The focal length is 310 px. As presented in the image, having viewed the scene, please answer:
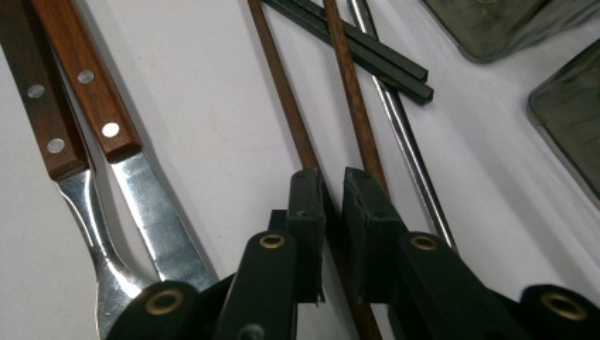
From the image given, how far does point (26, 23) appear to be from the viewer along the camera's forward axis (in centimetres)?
12.8

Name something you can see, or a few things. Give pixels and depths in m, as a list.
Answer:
- wood-handled knife (116, 133): 0.112 m

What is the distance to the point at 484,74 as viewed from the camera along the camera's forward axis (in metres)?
0.136

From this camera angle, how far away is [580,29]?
0.146 m

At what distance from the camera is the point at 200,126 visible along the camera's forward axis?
0.125 m

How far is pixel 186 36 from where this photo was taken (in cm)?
14.2

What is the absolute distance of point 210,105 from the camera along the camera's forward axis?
129 millimetres

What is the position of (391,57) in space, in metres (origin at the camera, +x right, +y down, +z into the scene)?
(0.039, -0.048, 0.130)

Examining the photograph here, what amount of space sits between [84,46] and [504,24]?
6.64 inches

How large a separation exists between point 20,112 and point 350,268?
14.5cm

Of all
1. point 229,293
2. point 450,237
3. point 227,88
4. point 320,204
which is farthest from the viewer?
point 227,88

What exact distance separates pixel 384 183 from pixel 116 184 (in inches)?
3.89

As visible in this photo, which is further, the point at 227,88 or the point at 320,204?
the point at 227,88

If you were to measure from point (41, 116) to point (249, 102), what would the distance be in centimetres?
7.7

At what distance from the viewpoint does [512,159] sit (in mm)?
122

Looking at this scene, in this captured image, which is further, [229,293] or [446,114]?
[446,114]

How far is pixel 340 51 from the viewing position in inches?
4.96

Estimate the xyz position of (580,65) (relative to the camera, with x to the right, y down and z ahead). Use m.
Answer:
(0.096, -0.035, 0.104)
